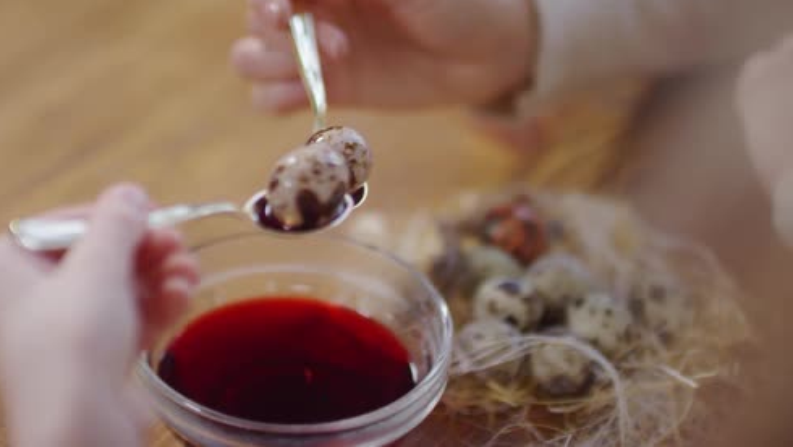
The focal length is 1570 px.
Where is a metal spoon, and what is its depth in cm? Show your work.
Location: (164, 217)
Edge pixels: (12, 234), (355, 204)
Span in the image = sqrt((355 - 12)^2 + (234 - 204)^2) = 344 px
Real span ≈ 11.5 cm
Distance = focal length * real span / span in the image = 1570 * 11.5 / 344 = 52.5 cm
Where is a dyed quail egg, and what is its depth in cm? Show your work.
Location: (308, 187)
Edge pixels: (277, 221), (337, 153)
Span in the image = sqrt((337 - 277)^2 + (221 - 153)^2) = 91 px
Real span ≈ 3.3 cm
Distance = focal length * real span / span in the image = 1570 * 3.3 / 91 = 56.9 cm
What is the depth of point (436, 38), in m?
0.763
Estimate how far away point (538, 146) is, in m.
0.824
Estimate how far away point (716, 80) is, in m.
0.825
